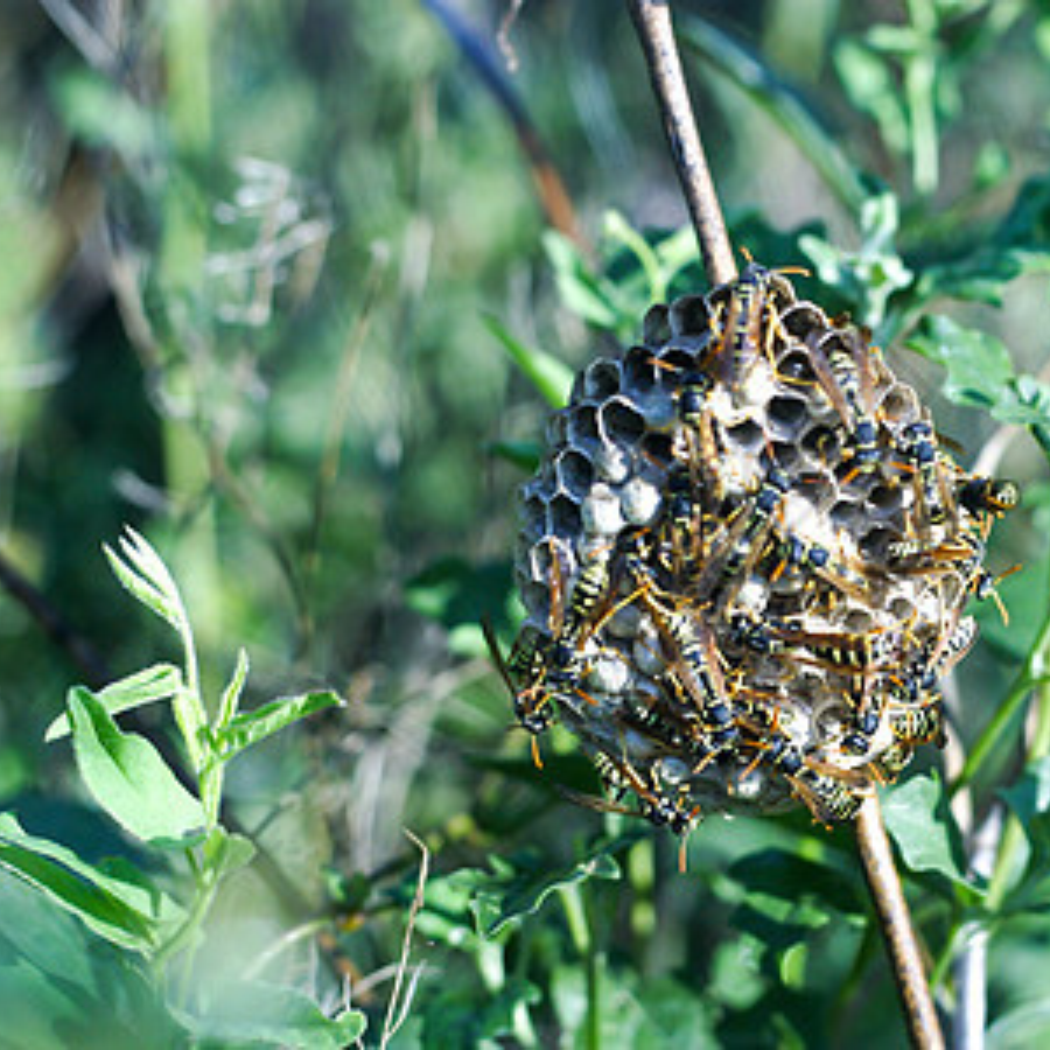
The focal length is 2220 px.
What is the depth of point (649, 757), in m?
0.259
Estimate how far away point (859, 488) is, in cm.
25.4
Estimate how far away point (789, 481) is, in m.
0.252
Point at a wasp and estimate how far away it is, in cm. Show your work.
Location: (694, 666)
Edge pixels: (645, 579), (729, 747)
Size in the image = sqrt((729 - 645)^2 + (747 - 579)^2) = 188 px
Actual size: about 2.1 cm
Distance from the camera = focal length * actual size / size in the image = 2220 * 2.1 / 188 = 24.8 cm
